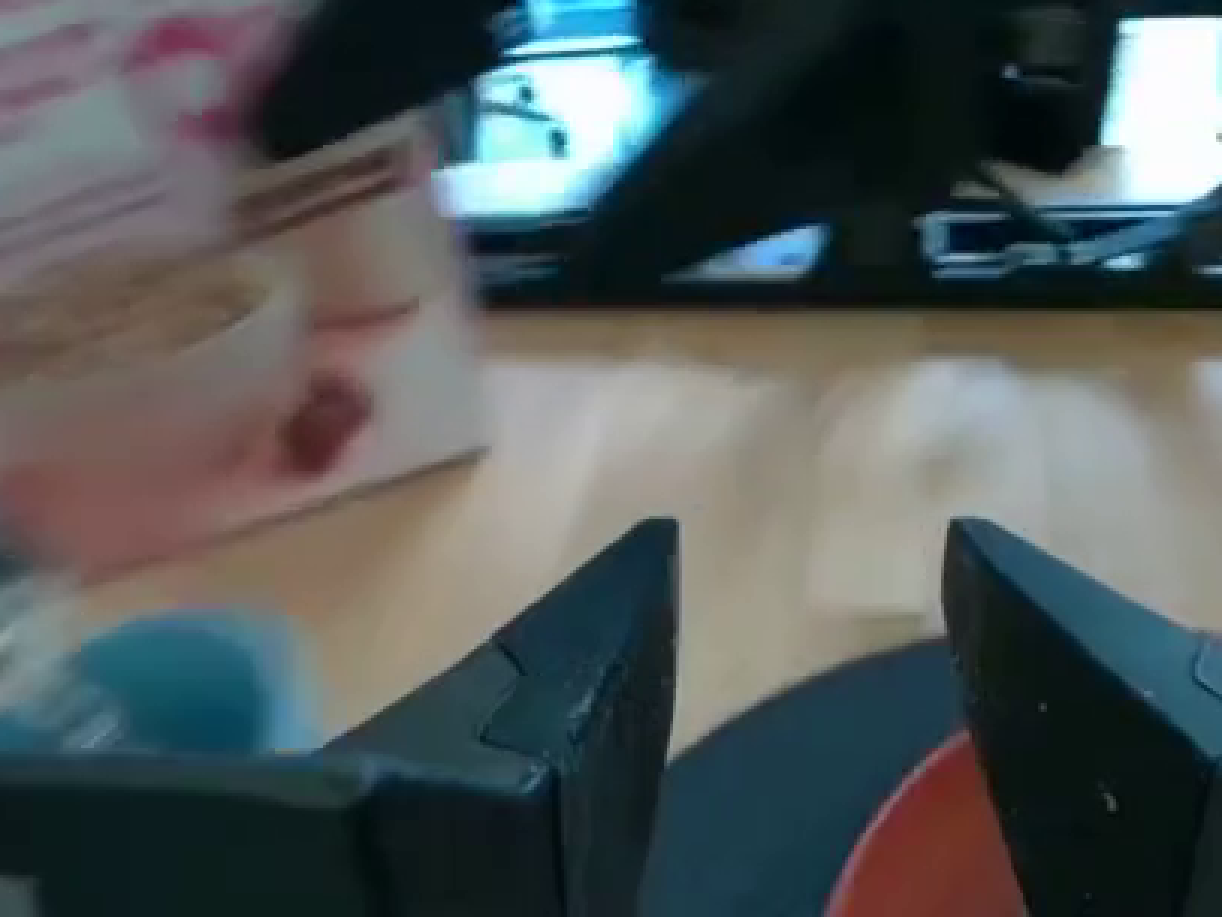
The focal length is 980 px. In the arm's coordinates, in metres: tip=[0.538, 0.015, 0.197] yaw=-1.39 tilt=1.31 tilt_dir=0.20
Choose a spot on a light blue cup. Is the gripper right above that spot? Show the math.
Light blue cup: at (182, 686)
Going straight down, the gripper lands: below the image
Error right in the image ≈ -0.156 m
Error up in the image ≈ 0.078 m
Image right, in the arm's axes = (cos(yaw), sin(yaw)) = (cos(-1.39), sin(-1.39)) = (0.180, -0.984)
Image up, in the arm's axes = (-sin(yaw), cos(yaw)) = (0.984, 0.180)
Move = error right × image right + error up × image up = -0.156 × (0.180, -0.984) + 0.078 × (0.984, 0.180) = (0.049, 0.168) m
Goal = tip + move = (0.538, 0.015) + (0.049, 0.168) = (0.587, 0.183) m
Length of the move = √(0.049² + 0.168²) = 0.175 m
Lined up (within 0.02 m)? 0.175 ≥ 0.02, so no
